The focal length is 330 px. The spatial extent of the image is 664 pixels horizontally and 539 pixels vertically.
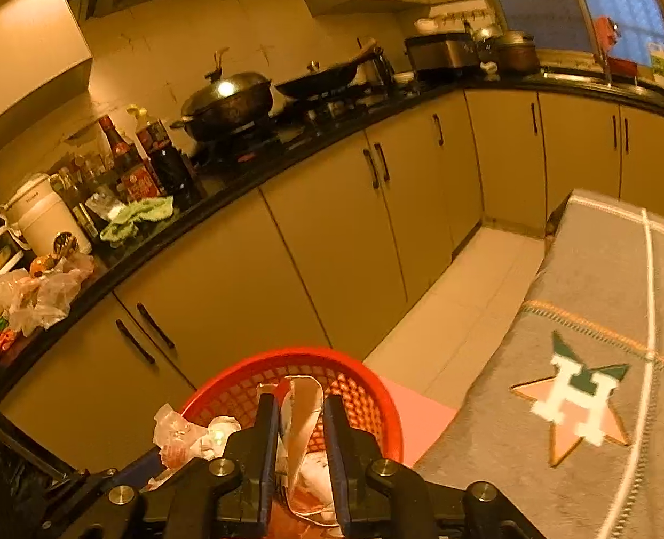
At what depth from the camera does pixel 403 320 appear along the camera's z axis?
1.260m

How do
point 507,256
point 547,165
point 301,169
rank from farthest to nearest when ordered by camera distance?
point 507,256, point 547,165, point 301,169

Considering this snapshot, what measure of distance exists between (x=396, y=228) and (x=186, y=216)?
0.698 meters

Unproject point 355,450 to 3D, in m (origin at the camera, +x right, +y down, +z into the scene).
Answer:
(0.007, 0.048, 0.078)

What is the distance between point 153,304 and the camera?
59.3cm

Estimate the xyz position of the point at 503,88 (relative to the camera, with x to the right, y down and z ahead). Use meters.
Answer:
(0.744, -0.798, 1.106)

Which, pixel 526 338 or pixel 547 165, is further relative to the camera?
pixel 547 165

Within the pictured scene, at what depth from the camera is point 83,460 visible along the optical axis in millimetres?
498

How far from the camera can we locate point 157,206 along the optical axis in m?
0.653

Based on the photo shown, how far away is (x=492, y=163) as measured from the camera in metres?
1.371

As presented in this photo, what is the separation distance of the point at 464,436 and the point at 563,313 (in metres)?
0.145

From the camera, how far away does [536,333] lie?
22.2cm

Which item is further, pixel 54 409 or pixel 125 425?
pixel 125 425

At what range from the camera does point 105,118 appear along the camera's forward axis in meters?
0.584

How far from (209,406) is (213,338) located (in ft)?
1.517

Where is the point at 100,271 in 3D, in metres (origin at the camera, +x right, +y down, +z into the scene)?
(-0.446, -0.012, 0.523)

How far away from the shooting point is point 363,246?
3.252 feet

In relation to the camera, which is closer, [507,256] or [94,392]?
[94,392]

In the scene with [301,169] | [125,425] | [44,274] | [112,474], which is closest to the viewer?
[112,474]

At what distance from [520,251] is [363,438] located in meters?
1.577

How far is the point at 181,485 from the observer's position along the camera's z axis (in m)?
0.058

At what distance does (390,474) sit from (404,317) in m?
1.233

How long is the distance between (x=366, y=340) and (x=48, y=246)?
3.377 feet
